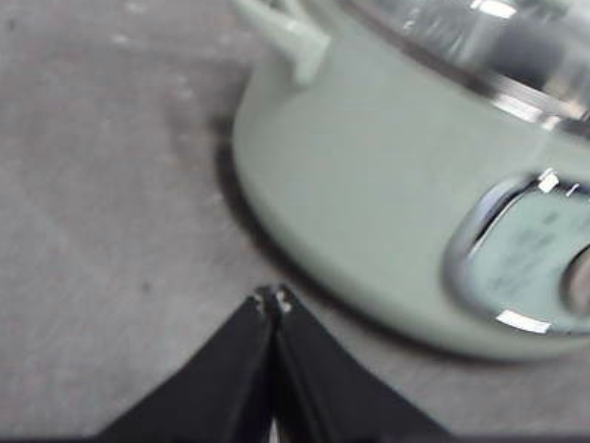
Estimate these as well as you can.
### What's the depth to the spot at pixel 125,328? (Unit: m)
0.288

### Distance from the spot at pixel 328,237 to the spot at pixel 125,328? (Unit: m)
0.099

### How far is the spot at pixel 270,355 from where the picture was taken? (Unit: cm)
11.4

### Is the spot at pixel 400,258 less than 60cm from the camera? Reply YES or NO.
YES

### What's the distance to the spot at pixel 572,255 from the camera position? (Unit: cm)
28.2

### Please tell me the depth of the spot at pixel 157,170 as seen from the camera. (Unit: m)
0.386

